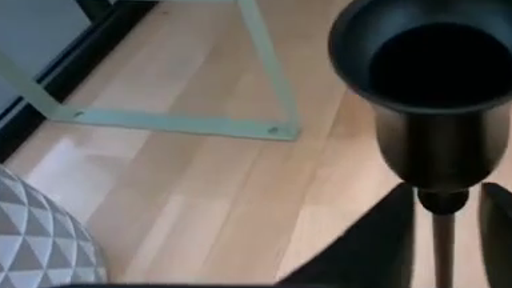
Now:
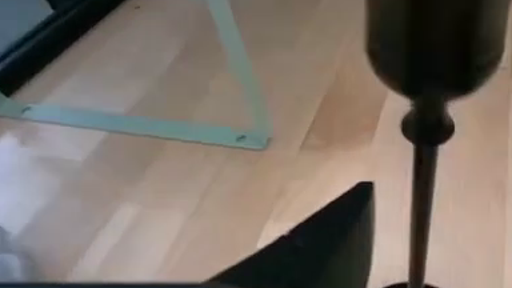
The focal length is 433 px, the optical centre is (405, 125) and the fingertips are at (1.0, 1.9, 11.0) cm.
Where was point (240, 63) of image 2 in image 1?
[269, 62]
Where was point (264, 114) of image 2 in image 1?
[293, 106]
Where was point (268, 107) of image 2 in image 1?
[297, 100]
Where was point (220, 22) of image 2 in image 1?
[252, 26]
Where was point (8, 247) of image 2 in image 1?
[83, 235]
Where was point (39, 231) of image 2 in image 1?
[102, 221]
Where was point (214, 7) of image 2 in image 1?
[246, 13]
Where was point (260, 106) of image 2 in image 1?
[289, 99]
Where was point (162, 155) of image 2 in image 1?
[201, 149]
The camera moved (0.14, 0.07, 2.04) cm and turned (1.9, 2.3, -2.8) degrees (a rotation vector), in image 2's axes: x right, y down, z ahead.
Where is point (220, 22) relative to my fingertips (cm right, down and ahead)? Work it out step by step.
Same point in image 1: (252, 26)
Lens distortion: small
Corrected for the turn = (252, 26) rotated by (-1.9, -2.3, 2.8) degrees = (238, 32)
Shift in x = 238 − 220 = 18 px
Pixels from centre = 238 − 405 = -167 px
Depth = (focal length × move right − pixels from centre × move ahead) / shift = (433 × 0.14 − (-167) × 2.04) / 18 = (60.62 − (-340.68)) / 18 = 401.3 / 18 = 22.3 cm
Right of the camera = (x − centre x) × depth / focal length = (220 − 405) × 22.3 / 433 = -9.5 cm
Down from the camera = (y − centre y) × depth / focal length = (22 − 125) × 22.3 / 433 = -5.3 cm
Offset = (right, down, depth) − fingertips = (-9.5, -5.3, 22.3) − (1.0, 1.9, 11.0) = (-10.5, -7.2, 11.3) cm
Between the fingers? no
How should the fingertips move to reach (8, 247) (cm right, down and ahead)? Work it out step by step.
Same point in image 1: (83, 235)
Lens distortion: small
Corrected for the turn = (83, 235) rotated by (-1.9, -2.3, 2.8) degrees = (47, 237)
Shift in x = 47 − 8 = 39 px
Pixels from centre = 47 − 405 = -358 px
Depth = (focal length × move right − pixels from centre × move ahead) / shift = (433 × 0.14 − (-358) × 2.04) / 39 = (60.62 − (-730.32)) / 39 = 790.94 / 39 = 20.3 cm
Right of the camera ≈ -18.9 cm
Down from the camera ≈ 5.8 cm
Offset = (right, down, depth) − fingertips = (-18.9, 5.8, 20.3) − (1.0, 1.9, 11.0) = (-19.9, 3.9, 9.3) cm
Between the fingers? no
